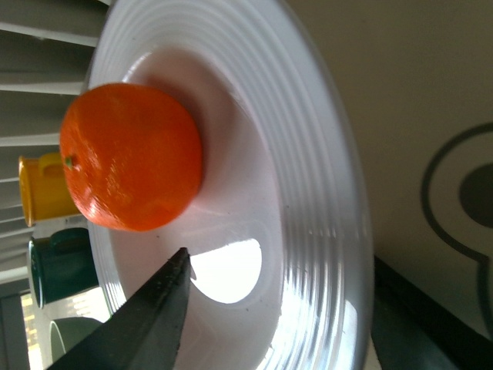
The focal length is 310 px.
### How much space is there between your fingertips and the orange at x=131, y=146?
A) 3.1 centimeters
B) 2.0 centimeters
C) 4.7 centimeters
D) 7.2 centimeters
D

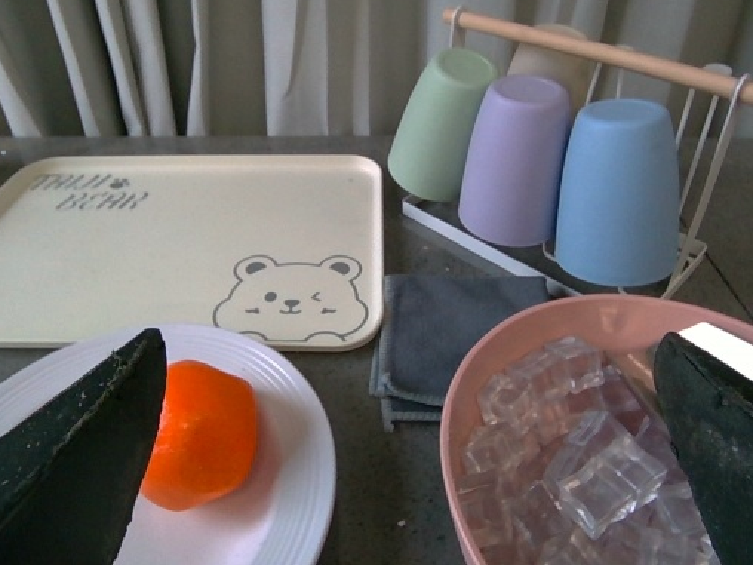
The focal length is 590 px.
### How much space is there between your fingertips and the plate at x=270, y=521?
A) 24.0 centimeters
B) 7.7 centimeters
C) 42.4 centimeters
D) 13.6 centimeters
A

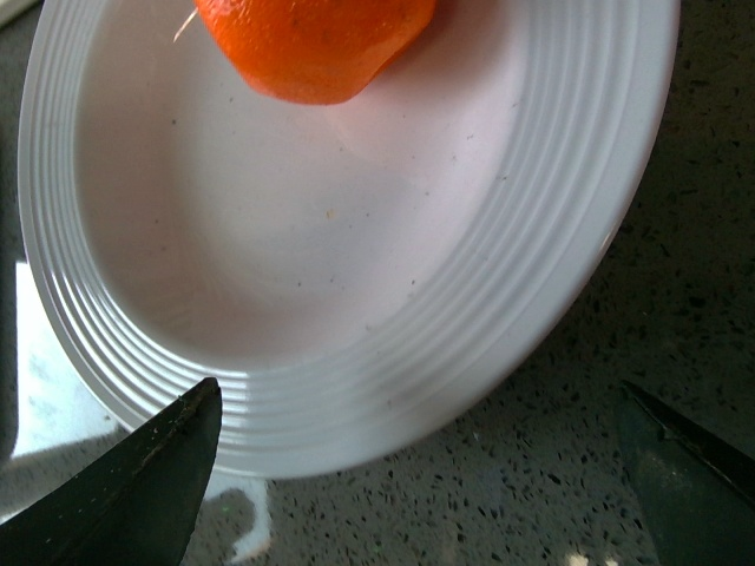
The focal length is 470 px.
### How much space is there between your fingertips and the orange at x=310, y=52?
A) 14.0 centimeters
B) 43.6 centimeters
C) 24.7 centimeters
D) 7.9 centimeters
D

